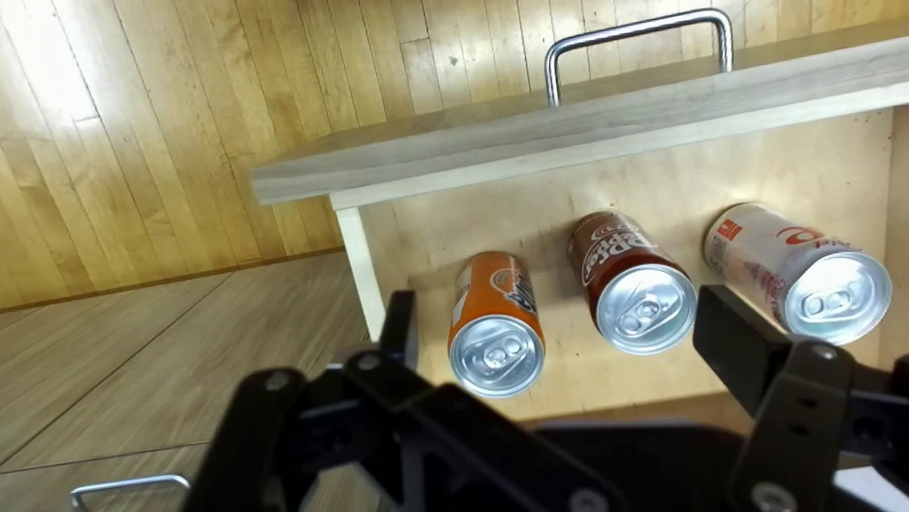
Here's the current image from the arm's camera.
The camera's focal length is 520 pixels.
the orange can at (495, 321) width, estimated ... 5.0 cm.
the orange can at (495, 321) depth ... 28.7 cm.
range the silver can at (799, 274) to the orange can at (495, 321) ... 16.0 cm.
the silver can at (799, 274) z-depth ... 27.1 cm.
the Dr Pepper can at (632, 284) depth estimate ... 28.0 cm.
